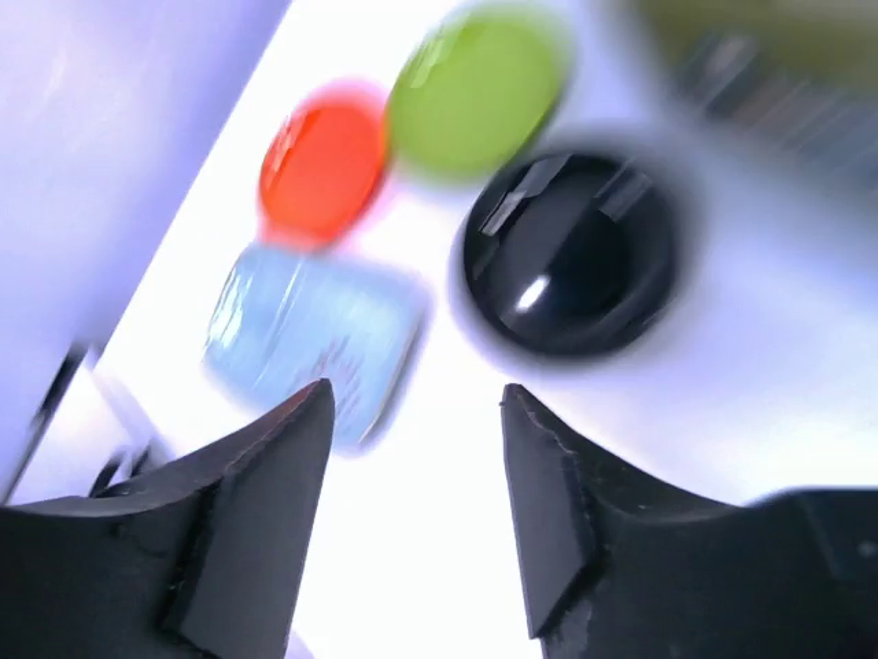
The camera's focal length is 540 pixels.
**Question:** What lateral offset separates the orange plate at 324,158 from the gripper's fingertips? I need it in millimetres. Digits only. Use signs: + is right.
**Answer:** -100

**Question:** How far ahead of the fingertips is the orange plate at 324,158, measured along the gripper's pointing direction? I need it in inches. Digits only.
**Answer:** 13.7

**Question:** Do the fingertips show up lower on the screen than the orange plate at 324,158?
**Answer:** yes

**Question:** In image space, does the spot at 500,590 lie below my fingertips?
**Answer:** yes

